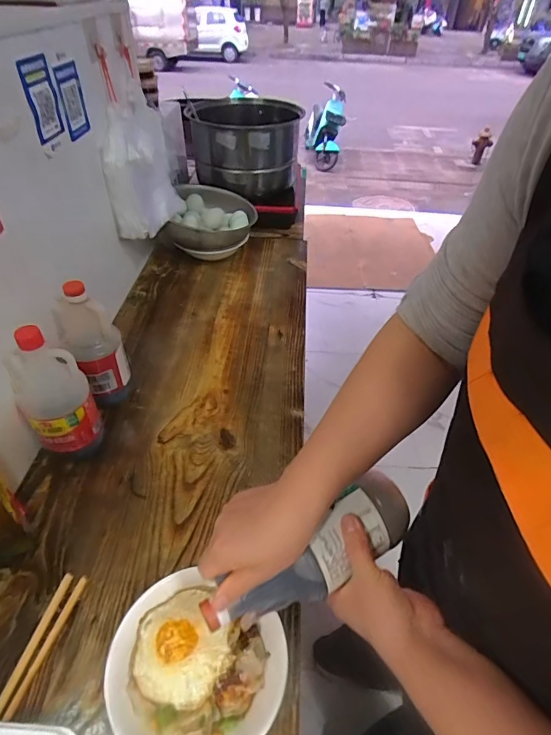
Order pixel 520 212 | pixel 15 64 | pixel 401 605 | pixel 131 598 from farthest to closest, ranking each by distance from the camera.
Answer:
pixel 15 64 → pixel 131 598 → pixel 401 605 → pixel 520 212

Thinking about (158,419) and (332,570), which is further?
(158,419)

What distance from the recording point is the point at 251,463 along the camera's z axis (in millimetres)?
611

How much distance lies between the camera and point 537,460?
206 millimetres

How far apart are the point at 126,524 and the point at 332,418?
1.103 feet

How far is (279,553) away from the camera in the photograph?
1.131 ft

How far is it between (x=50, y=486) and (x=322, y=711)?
816mm

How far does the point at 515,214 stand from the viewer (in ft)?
0.81

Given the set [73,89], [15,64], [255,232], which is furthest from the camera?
[255,232]

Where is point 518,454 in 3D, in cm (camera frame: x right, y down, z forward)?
(12.3, 4.4, 21.6)

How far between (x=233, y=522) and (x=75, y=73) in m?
0.73

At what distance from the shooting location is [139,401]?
27.66 inches

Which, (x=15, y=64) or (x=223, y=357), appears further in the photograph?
(x=223, y=357)

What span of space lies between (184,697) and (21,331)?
414 mm

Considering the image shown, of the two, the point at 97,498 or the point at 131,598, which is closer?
the point at 131,598

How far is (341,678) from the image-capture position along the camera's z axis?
3.017 ft

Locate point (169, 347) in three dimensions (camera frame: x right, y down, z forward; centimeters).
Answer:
(-20.1, -3.8, 80.6)

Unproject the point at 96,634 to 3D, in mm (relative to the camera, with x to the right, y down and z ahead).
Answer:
(-190, 283, 450)

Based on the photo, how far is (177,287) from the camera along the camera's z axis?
948 millimetres

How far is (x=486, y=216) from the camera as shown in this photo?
27.4 centimetres

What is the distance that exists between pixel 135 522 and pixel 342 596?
29.0 centimetres

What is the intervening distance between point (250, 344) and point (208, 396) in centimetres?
15.6

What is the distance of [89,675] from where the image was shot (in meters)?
0.43
